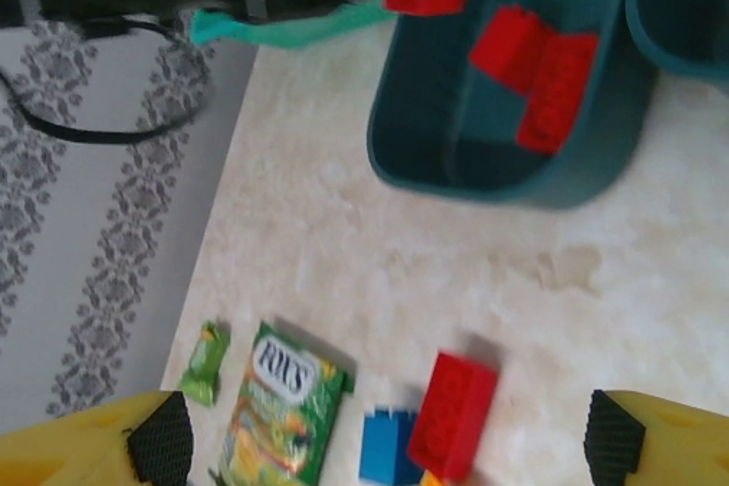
Q: To keep the blue brick seen at (x=388, y=466) from colliding with the snack packet seen at (x=273, y=452), which sideways direction in the image should it not be moved, right or left?
A: left
Q: Picture this frame reflected across its horizontal center line. On which side of the snack packet seen at (x=273, y=452), right or left, does the blue brick seen at (x=388, y=466) land?
A: right
